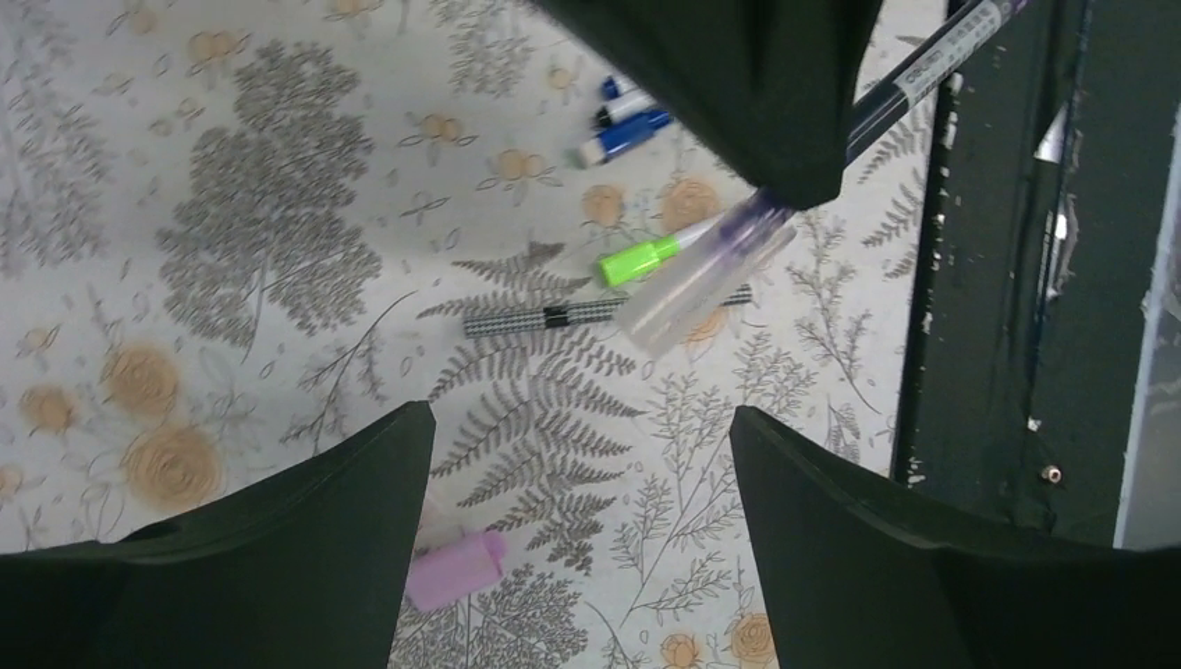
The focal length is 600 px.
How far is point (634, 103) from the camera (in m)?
0.257
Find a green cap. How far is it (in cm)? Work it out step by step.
Location: (626, 265)
Edges: (604, 275), (678, 244)
Size in the image = √((678 - 604)² + (275 - 244)²) = 80 px
Physical size ≈ 3.6 cm
Distance = focal length · physical size / size in the image = 600 · 3.6 / 80 = 27.0 cm
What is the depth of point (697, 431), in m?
0.285
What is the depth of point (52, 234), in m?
0.243
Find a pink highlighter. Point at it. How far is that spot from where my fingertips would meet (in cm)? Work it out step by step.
Where the fingertips would meet: at (584, 416), depth ≈ 14.9 cm
Pink highlighter: at (457, 570), depth ≈ 25.9 cm
Ahead = object depth - fingertip depth = 25.9 - 14.9 = 11.0 cm
Right of the fingertips ≈ -5.7 cm
Down from the fingertips ≈ 8.1 cm
Distance = √(ahead² + right² + down²) = √(11.0² + (-5.7)² + 8.1²) = 14.8 cm
